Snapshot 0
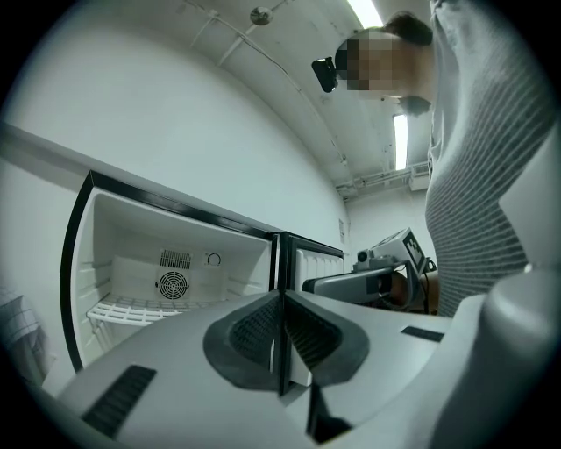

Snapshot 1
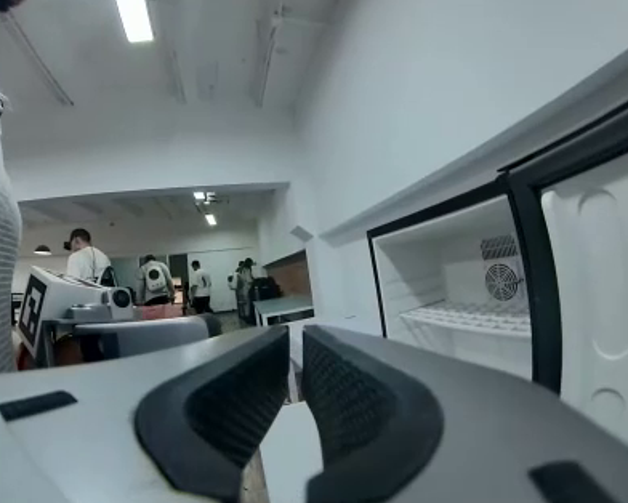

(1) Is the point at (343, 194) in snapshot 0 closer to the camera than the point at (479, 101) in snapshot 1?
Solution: No.
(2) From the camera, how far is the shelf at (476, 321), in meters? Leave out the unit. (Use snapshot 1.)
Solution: 0.42
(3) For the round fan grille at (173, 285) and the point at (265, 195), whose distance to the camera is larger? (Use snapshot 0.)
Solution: point at (265, 195)
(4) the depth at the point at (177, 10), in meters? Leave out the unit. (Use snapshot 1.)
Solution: 1.17
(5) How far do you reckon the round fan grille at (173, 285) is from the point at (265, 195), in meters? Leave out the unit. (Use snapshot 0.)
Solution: 1.04
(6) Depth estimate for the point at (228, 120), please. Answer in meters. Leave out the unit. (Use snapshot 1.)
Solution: 2.43
